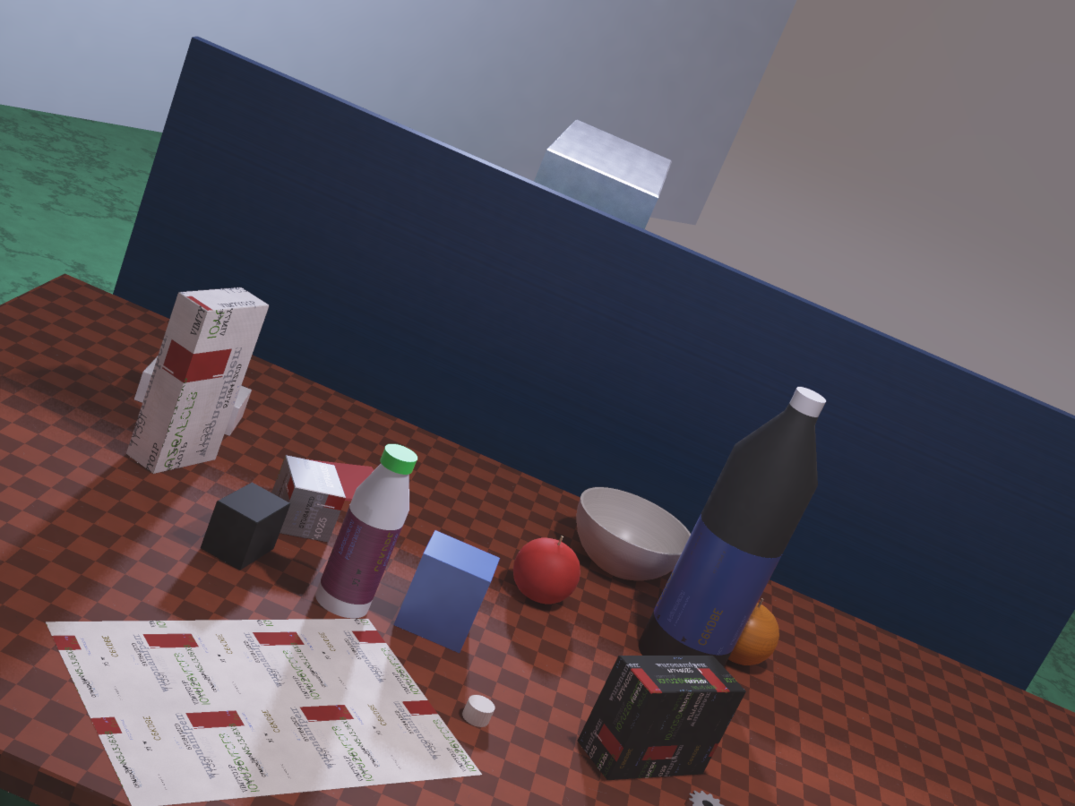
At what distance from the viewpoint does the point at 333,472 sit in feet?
4.689

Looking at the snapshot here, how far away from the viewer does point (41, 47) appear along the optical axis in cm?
442.1

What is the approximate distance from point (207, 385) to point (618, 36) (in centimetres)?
484.5

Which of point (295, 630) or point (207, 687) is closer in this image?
point (207, 687)

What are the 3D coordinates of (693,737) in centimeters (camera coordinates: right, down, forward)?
(13.6, 29.1, 125.8)

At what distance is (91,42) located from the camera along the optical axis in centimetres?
451.7

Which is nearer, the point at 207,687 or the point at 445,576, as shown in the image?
the point at 207,687

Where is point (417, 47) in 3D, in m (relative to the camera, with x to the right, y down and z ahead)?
(-0.444, -1.308, 5.332)

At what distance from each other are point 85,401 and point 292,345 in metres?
0.528

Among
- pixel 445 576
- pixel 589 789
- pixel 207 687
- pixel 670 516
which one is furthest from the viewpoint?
pixel 670 516

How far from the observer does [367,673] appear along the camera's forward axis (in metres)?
1.233

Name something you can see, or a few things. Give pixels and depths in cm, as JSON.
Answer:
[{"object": "bottle", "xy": [739, 536], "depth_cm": 137.5}, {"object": "cap", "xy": [478, 710], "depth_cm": 121.8}]

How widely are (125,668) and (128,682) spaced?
0.018 metres

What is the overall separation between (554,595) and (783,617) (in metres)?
0.352

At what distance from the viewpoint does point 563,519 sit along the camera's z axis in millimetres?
1673

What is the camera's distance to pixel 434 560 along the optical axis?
1.293 m

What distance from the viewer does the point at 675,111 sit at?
6.425 metres

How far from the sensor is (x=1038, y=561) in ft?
6.322
